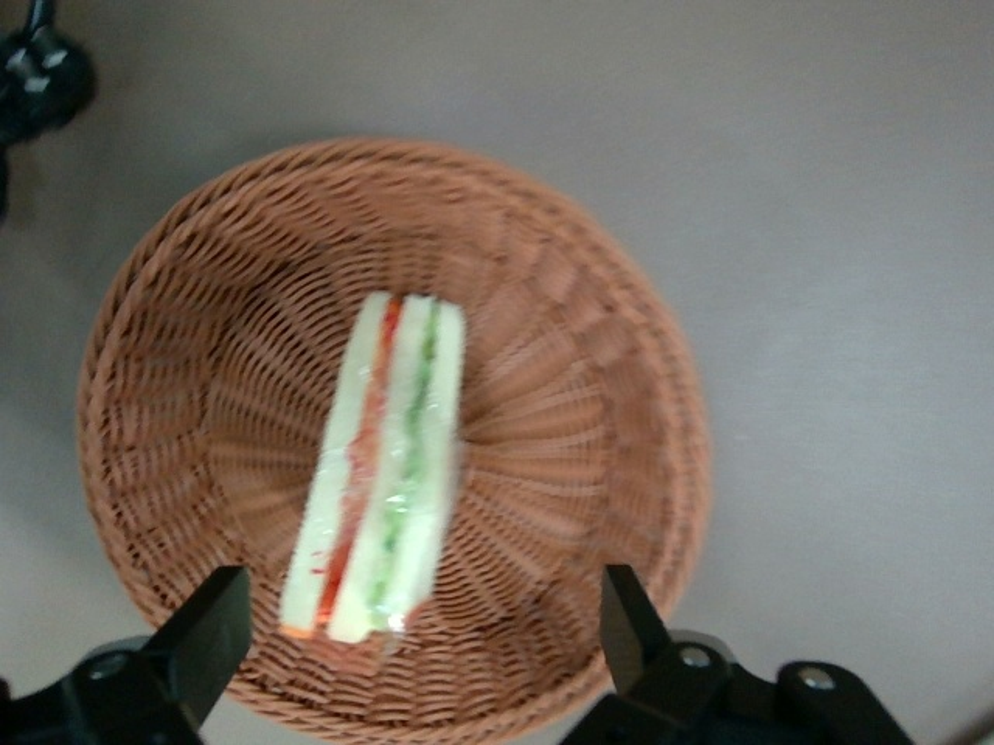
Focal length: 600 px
Pulling the basket at (204, 311) toward the side edge of the photo it's farthest from: right or left?
A: right B: left
A
If this photo were rotated 180 degrees, would the basket at (204, 311) end up left of centre?
A: no B: yes
A
